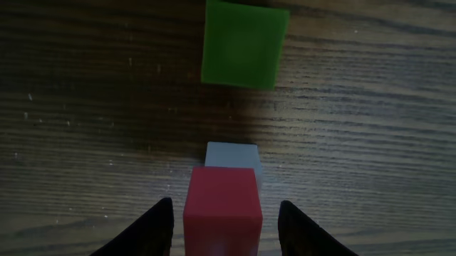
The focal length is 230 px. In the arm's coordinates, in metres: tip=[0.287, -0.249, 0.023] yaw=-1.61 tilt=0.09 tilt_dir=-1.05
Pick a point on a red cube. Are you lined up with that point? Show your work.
Red cube: pixel (222, 203)
Where the gripper would land: (223, 213)
Error right in the image ≈ -0.001 m
Error up in the image ≈ 0.017 m
Image right, in the arm's axes = (cos(yaw), sin(yaw)) = (cos(-1.61), sin(-1.61)) = (-0.039, -0.999)
Image up, in the arm's axes = (-sin(yaw), cos(yaw)) = (0.999, -0.039)
Move = error right × image right + error up × image up = -0.001 × (-0.039, -0.999) + 0.017 × (0.999, -0.039) = (0.017, 0.000) m
New position = tip + move = (0.287, -0.249) + (0.017, 0.000) = (0.304, -0.249) m
Length of the move = √(0.017² + 0.000²) = 0.017 m
Lined up (within 0.02 m)? 0.017 < 0.02, so yes
